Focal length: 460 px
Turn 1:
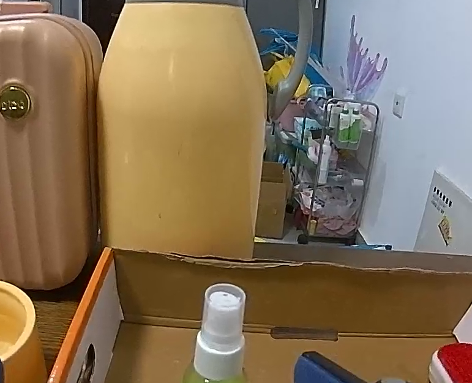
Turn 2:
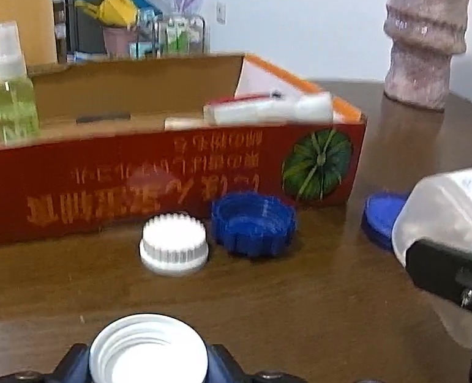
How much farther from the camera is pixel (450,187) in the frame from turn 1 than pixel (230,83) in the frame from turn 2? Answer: 806 mm
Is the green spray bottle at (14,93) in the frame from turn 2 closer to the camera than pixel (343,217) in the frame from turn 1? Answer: yes
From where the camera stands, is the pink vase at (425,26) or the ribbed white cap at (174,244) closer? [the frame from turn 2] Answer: the ribbed white cap
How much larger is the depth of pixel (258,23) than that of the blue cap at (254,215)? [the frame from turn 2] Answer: 1321 mm
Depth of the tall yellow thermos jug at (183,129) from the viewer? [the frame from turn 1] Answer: 325 mm
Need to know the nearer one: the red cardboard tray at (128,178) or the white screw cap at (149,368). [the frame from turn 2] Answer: the white screw cap
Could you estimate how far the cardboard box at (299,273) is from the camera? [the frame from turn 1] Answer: 346 mm
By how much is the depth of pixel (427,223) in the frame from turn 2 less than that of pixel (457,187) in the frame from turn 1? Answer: 1117 mm
